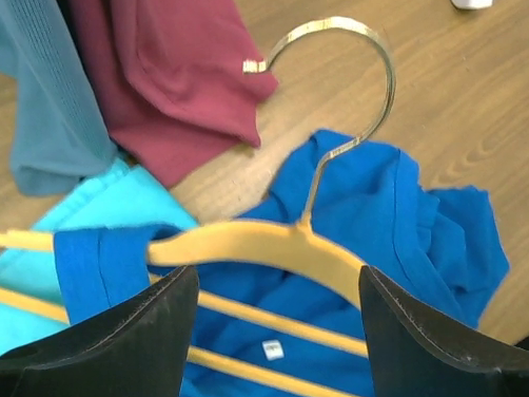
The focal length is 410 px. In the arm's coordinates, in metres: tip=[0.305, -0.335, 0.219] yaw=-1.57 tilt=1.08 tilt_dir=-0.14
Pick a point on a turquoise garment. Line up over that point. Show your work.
Turquoise garment: pixel (125, 196)
Where the gripper would land: (232, 288)
Offset right in the picture ≈ -0.077 m
Offset up in the picture ≈ 0.065 m
Picture right, in the arm's axes = (cos(yaw), sin(yaw)) = (cos(-1.57), sin(-1.57)) = (0.001, -1.000)
Picture up, in the arm's axes = (-sin(yaw), cos(yaw)) = (1.000, 0.001)
Move = offset right × picture right + offset up × picture up = -0.077 × (0.001, -1.000) + 0.065 × (1.000, 0.001) = (0.065, 0.077) m
Goal = tip + move = (0.305, -0.335) + (0.065, 0.077) = (0.370, -0.258) m
Distance to move = √(0.065² + 0.077²) = 0.101 m
Already lined up (within 0.02 m)? 0.101 ≥ 0.02, so no
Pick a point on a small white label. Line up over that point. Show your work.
Small white label: pixel (273, 347)
Where the gripper would land: (232, 288)
Offset right in the picture ≈ 0.028 m
Offset up in the picture ≈ -0.041 m
Picture right, in the arm's axes = (cos(yaw), sin(yaw)) = (cos(-1.57), sin(-1.57)) = (0.001, -1.000)
Picture up, in the arm's axes = (-sin(yaw), cos(yaw)) = (1.000, 0.001)
Move = offset right × picture right + offset up × picture up = 0.028 × (0.001, -1.000) + (-0.041) × (1.000, 0.001) = (-0.041, -0.028) m
Goal = tip + move = (0.305, -0.335) + (-0.041, -0.028) = (0.264, -0.363) m
Distance to move = √((-0.041)² + (-0.028)²) = 0.050 m
Already lined up (within 0.02 m)? 0.050 ≥ 0.02, so no
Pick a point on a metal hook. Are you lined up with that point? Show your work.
Metal hook: pixel (336, 22)
Where the gripper would land: (232, 288)
Offset right in the picture ≈ 0.096 m
Offset up in the picture ≈ 0.251 m
Picture right, in the arm's axes = (cos(yaw), sin(yaw)) = (cos(-1.57), sin(-1.57)) = (0.001, -1.000)
Picture up, in the arm's axes = (-sin(yaw), cos(yaw)) = (1.000, 0.001)
Move = offset right × picture right + offset up × picture up = 0.096 × (0.001, -1.000) + 0.251 × (1.000, 0.001) = (0.251, -0.096) m
Goal = tip + move = (0.305, -0.335) + (0.251, -0.096) = (0.556, -0.431) m
Distance to move = √(0.251² + (-0.096)²) = 0.269 m
Lined up (within 0.02 m)? 0.269 ≥ 0.02, so no
